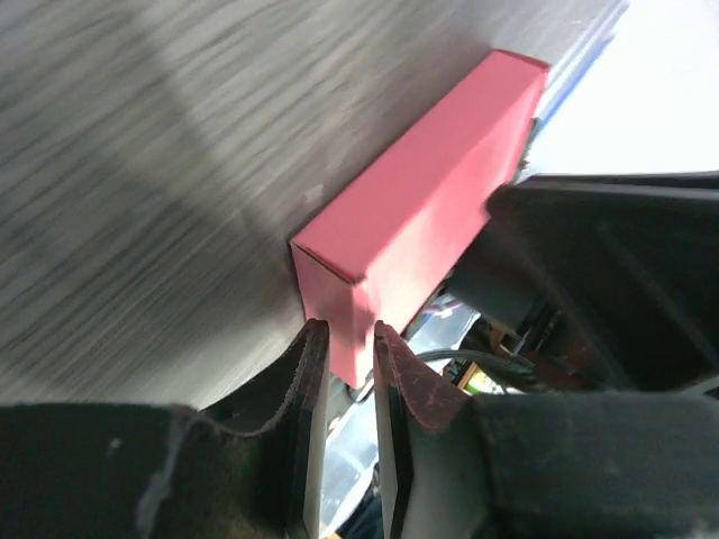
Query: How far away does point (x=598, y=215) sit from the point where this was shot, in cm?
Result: 13.3 centimeters
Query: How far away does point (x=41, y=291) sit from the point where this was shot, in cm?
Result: 7.0 centimeters
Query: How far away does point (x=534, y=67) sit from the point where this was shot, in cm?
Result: 17.1 centimeters
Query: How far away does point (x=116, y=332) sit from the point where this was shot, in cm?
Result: 8.9 centimeters
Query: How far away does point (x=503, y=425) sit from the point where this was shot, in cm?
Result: 3.3 centimeters
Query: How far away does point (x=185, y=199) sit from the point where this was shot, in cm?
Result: 8.6 centimeters
